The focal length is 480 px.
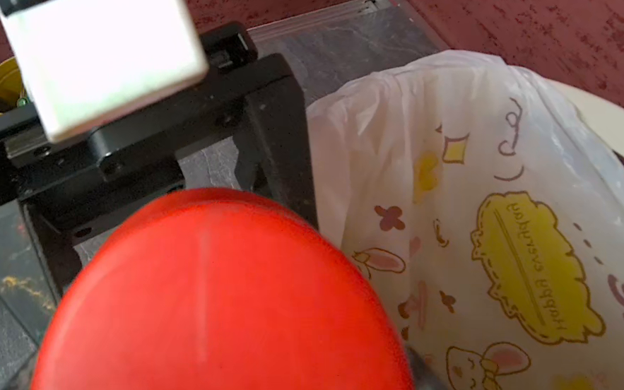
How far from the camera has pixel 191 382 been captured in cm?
7.6

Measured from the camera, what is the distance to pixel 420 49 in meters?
0.780

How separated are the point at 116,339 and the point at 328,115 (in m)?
0.232

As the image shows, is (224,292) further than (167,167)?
No

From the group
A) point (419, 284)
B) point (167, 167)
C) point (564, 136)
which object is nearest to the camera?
point (167, 167)

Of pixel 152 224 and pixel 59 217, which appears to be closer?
pixel 152 224

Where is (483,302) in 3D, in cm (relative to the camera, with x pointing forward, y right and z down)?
(41.6, 12.3, 7.1)

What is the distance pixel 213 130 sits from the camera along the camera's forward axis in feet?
0.523

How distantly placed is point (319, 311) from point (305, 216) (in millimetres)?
78

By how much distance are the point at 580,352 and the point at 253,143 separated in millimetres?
321

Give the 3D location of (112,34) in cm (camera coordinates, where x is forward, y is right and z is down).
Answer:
(7.1, -3.3, -2.4)

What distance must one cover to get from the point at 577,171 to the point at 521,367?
164mm

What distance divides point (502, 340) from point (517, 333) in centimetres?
1.5

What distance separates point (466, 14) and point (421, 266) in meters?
0.491

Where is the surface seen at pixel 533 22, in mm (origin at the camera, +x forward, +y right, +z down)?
(659, 277, -212)

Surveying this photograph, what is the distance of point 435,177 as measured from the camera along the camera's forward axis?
1.165 feet

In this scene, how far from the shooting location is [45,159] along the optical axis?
0.142 meters

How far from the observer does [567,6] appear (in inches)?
24.04

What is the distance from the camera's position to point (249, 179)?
0.588ft

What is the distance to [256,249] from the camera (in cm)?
8.0

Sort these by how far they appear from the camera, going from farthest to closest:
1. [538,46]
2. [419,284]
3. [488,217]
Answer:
[538,46], [419,284], [488,217]

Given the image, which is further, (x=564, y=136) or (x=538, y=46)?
(x=538, y=46)

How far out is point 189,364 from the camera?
0.250 feet
